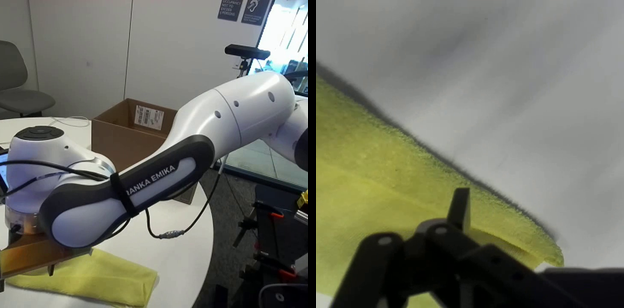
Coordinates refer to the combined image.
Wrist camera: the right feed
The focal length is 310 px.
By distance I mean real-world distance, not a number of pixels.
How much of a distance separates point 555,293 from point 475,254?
2.8 cm

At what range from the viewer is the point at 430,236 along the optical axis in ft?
0.370

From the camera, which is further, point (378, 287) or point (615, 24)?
point (615, 24)

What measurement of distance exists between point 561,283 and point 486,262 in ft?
0.072

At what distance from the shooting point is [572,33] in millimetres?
248

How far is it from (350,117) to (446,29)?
9.6 centimetres

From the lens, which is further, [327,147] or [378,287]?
[327,147]

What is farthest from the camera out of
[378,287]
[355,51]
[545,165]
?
[545,165]

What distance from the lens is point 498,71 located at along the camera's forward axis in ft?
0.817

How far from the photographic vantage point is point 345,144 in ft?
0.806

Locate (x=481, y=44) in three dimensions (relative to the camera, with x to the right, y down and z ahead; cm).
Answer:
(0.9, -8.5, 24.2)

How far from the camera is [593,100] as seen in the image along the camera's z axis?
0.877 feet

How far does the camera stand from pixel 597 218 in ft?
0.998

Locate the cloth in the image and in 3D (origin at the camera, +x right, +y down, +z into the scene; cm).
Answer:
(349, 171), at (-9.3, 1.3, 25.3)

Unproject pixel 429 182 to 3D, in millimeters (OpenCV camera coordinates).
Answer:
(-33, 24, 262)

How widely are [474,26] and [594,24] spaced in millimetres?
98

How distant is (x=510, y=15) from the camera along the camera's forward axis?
0.780 feet

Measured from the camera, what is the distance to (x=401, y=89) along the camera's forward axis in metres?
0.244
